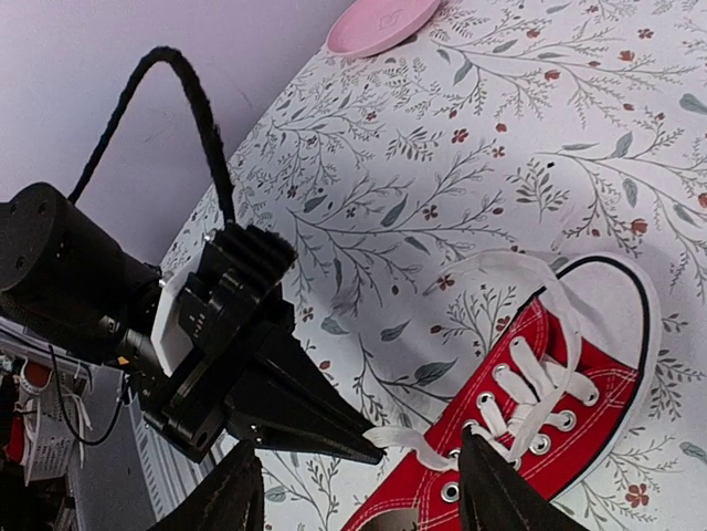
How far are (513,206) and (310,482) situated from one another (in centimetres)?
26.0

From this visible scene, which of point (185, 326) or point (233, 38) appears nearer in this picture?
point (185, 326)

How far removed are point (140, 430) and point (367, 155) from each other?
478 millimetres

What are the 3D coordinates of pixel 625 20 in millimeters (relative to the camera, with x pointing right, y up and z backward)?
(256, 230, -240)

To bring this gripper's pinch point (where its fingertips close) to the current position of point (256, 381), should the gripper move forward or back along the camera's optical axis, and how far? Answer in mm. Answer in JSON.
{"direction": "forward", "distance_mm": 66}

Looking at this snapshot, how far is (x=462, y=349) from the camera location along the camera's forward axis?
0.780ft

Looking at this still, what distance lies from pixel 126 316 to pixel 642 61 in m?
0.417

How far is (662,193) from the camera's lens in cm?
18.6

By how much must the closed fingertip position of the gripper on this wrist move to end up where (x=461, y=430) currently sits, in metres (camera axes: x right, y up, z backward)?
(0.051, -0.030, -0.076)

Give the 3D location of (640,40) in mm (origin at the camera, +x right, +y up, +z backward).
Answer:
(253, 197, -226)

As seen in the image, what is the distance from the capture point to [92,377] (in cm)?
65.6

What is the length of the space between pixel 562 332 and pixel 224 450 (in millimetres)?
325

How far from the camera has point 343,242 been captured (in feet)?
1.134

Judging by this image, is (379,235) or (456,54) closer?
(379,235)

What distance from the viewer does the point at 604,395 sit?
140 millimetres

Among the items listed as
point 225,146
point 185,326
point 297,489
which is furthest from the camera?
point 225,146

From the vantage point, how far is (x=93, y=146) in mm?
512

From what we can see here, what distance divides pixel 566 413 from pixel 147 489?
0.498 meters

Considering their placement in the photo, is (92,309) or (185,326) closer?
(185,326)

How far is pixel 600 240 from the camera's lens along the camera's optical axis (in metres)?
0.205

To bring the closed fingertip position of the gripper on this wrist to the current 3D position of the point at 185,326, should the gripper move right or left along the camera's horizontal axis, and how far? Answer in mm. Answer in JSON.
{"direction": "left", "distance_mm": 58}

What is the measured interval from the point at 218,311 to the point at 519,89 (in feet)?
1.027

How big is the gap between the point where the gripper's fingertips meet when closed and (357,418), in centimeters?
7.8

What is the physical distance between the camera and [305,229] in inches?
15.31

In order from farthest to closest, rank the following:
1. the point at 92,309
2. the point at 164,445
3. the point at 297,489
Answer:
the point at 164,445 > the point at 297,489 > the point at 92,309

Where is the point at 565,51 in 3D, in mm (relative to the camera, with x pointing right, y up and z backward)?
(194, 196, -274)

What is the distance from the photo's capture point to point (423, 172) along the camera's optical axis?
0.320 meters
